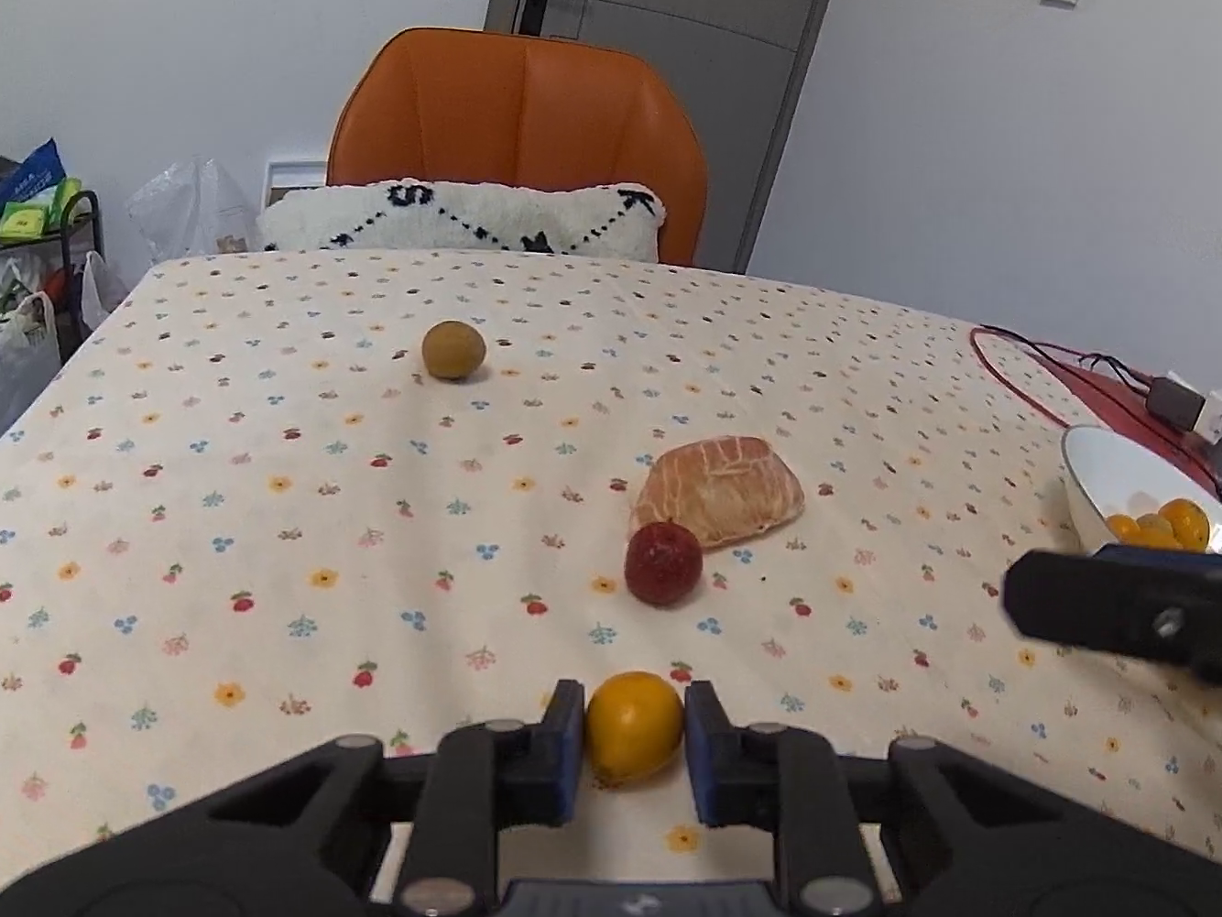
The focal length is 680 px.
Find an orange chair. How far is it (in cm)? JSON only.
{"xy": [518, 120], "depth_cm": 74.6}
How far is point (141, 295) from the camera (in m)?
0.29
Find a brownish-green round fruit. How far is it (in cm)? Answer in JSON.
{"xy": [454, 348], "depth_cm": 27.5}
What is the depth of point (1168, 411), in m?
0.57
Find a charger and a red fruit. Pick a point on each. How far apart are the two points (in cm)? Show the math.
Charger: pixel (1182, 400), depth ≈ 55.0 cm
Red fruit: pixel (662, 562), depth ≈ 20.3 cm
Offset in the image plane ≈ 59.8 cm
Depth offset = 55.0 − 20.3 = 34.7 cm
Straight-line distance = √(offset in the image plane² + depth offset²) = √(59.8² + 34.7²) = 69.1 cm
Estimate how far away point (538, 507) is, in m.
0.23
